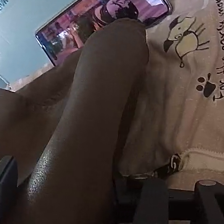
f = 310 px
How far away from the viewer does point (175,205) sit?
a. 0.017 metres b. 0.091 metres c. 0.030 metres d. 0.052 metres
b.
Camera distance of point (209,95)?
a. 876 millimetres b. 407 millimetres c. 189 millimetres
c.
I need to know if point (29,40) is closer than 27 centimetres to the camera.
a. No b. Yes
a.
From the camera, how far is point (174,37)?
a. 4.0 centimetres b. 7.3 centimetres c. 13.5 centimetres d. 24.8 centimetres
d.
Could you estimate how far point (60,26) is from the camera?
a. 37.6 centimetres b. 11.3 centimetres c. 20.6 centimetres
a.
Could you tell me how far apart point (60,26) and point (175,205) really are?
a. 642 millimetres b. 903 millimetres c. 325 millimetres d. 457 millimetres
c.
